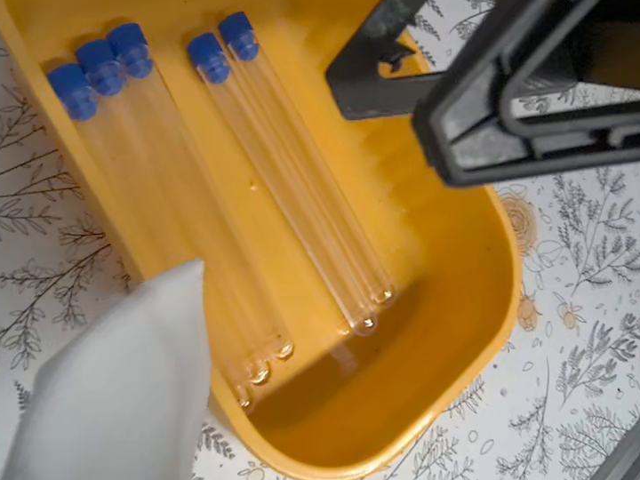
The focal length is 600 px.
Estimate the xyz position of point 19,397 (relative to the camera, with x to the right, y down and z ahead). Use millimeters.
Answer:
(-114, 56, 242)

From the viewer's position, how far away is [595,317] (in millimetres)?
395

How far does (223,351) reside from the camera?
274 mm

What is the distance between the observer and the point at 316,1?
31.5 cm

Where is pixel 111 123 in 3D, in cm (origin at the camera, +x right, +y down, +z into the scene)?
(-9.0, -4.8, 27.3)

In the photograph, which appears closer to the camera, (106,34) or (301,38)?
(106,34)

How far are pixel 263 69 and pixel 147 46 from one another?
0.061 metres

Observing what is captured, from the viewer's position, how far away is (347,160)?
12.95 inches

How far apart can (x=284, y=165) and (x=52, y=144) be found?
105 mm

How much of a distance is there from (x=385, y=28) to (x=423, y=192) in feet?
0.533

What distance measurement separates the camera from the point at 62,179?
0.267m

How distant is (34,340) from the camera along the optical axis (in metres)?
0.248

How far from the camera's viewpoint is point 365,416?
26.8 cm

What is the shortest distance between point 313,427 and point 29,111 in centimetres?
17.9

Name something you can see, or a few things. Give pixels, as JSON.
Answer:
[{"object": "white cloth", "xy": [113, 466]}]

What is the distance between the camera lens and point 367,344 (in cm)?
30.9

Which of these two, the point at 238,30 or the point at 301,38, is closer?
the point at 238,30
